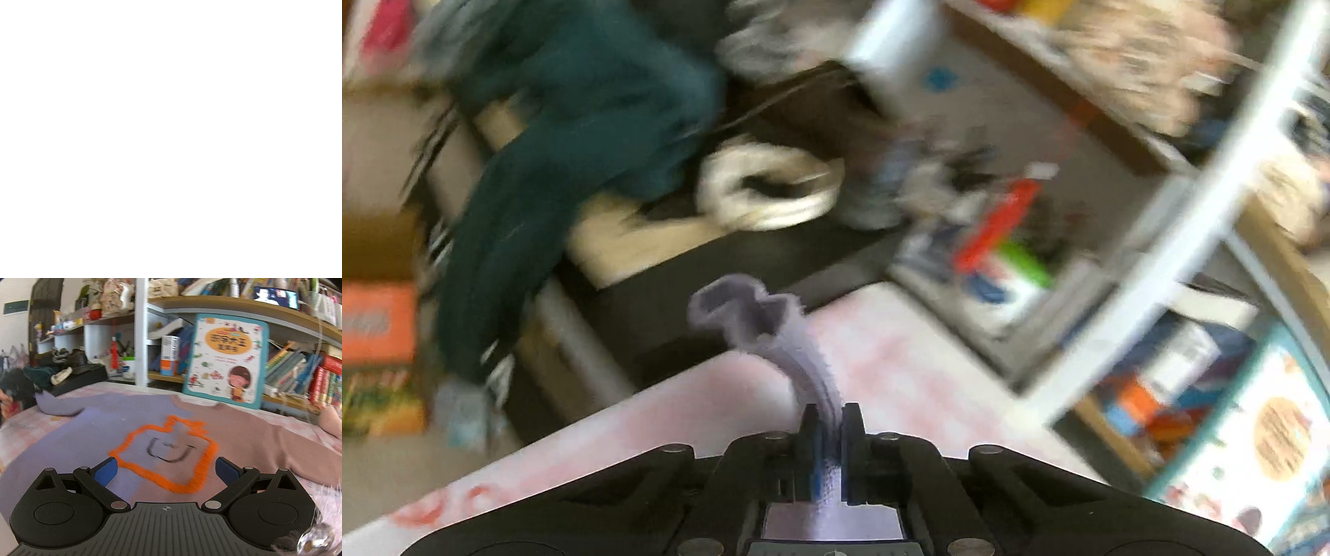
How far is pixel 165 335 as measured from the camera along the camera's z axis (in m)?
0.493

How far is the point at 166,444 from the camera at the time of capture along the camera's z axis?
23.9 centimetres

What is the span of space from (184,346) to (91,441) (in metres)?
0.466

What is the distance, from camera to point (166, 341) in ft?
1.633

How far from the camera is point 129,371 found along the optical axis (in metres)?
0.649

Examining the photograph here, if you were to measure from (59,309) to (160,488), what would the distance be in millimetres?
1797

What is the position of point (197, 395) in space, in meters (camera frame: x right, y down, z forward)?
(0.098, -0.078, 0.478)

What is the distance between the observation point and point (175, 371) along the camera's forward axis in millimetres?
561

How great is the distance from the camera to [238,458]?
206 millimetres

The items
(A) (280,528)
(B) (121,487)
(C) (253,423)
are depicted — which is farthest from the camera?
(C) (253,423)

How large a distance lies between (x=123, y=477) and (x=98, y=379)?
59.2cm

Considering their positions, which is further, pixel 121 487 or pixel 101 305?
pixel 101 305

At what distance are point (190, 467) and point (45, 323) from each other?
6.951 feet

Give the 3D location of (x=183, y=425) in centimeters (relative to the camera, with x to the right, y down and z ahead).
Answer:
(3.3, 0.8, 29.1)

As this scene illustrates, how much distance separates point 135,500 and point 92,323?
34.29 inches

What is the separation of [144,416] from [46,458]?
0.674ft

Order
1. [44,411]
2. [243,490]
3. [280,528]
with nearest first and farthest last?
[280,528] → [243,490] → [44,411]

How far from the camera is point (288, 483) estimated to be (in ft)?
0.207

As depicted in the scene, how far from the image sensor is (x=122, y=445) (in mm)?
234

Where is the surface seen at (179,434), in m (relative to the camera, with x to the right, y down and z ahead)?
(0.024, 0.023, 0.264)

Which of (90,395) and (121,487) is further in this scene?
(90,395)

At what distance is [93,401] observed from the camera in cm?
38.1

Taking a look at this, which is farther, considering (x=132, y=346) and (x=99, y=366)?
(x=132, y=346)
